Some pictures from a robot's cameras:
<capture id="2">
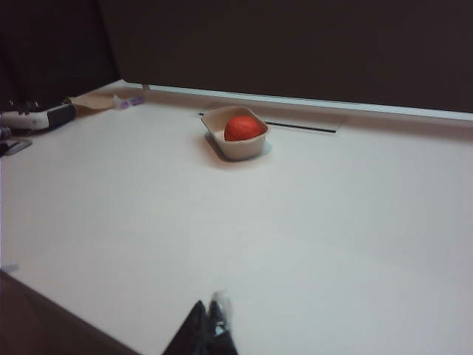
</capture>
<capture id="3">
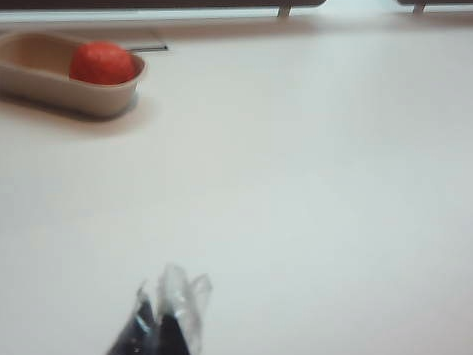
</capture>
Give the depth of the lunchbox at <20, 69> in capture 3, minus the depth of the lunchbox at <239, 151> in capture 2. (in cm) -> -14.5 centimeters
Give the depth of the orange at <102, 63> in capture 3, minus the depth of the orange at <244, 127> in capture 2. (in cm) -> -14.3 centimeters
